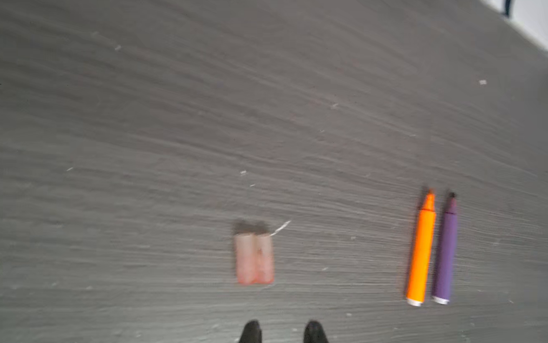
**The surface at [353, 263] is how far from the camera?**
The surface at [353, 263] is at a depth of 279 mm.

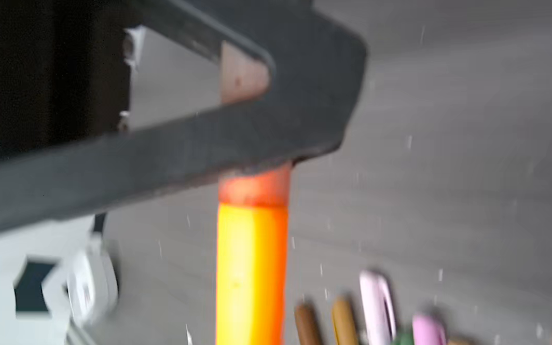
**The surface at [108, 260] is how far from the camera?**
The surface at [108, 260] is at a depth of 507 mm.

